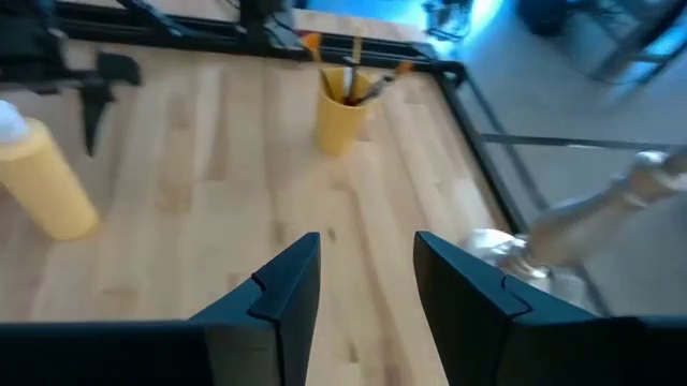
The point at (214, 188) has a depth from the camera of 17.7 inches.
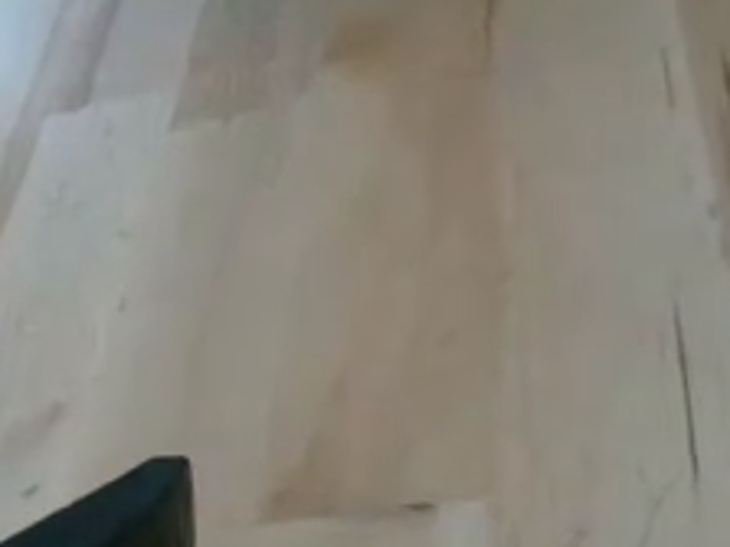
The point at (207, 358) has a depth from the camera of 8.9 inches.
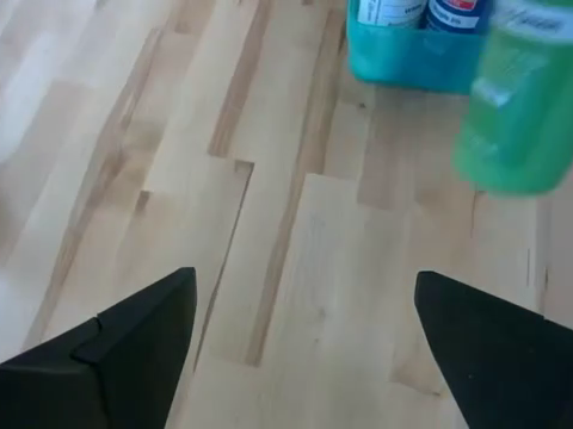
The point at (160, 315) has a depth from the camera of 3.1 inches.
